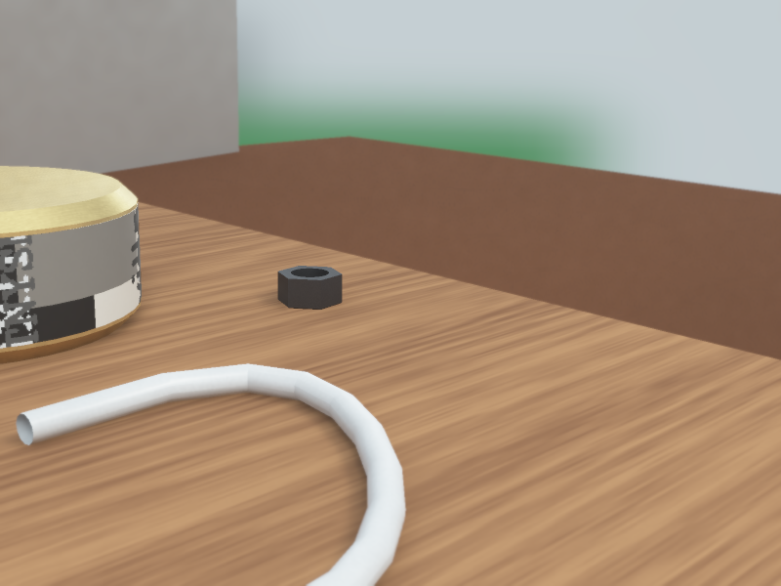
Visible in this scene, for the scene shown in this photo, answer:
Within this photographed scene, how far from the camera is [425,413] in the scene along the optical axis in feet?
0.700

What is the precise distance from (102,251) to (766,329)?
2.467 metres

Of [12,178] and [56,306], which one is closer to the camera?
[56,306]

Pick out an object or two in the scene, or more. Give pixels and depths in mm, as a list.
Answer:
- nut (309, 287): 286 mm

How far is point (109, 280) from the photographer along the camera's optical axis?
252mm

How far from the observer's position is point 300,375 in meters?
0.217

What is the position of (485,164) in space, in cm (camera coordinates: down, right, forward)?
(-65.6, 48.6, 530.8)

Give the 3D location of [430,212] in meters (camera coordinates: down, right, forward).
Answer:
(-0.306, 0.150, 3.946)

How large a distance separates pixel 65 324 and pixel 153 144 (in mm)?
4935

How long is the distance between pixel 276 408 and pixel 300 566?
6.4cm

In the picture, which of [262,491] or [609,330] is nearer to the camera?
[262,491]

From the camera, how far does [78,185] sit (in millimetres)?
268

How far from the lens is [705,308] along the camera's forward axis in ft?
8.824

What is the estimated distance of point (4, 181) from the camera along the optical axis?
0.271 metres

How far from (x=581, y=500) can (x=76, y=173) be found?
177 millimetres

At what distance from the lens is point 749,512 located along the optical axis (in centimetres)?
17.3

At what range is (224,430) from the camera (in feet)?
0.664
